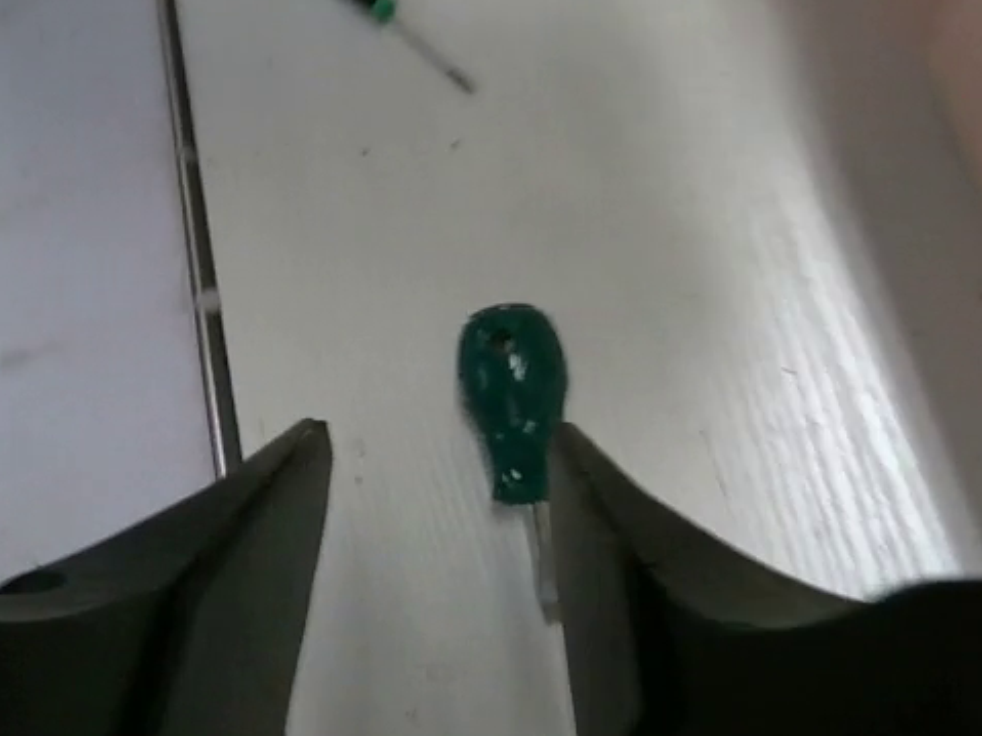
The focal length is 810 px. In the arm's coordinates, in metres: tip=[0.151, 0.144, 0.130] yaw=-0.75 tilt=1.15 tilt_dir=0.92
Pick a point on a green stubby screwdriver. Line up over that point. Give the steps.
Green stubby screwdriver: pixel (511, 386)
Where the gripper would land: (516, 484)
Error right in the image ≈ 0.000 m
Error up in the image ≈ 0.028 m
Image right, in the arm's axes = (cos(yaw), sin(yaw)) = (cos(-0.75), sin(-0.75)) = (0.732, -0.682)
Image up, in the arm's axes = (-sin(yaw), cos(yaw)) = (0.682, 0.732)
Move = error right × image right + error up × image up = 0.000 × (0.732, -0.682) + 0.028 × (0.682, 0.732) = (0.019, 0.020) m
New position = tip + move = (0.151, 0.144) + (0.019, 0.020) = (0.170, 0.164) m
Length of the move = √(0.019² + 0.020²) = 0.028 m
Lined up before the move (within 0.02 m)? 0.028 ≥ 0.02, so no
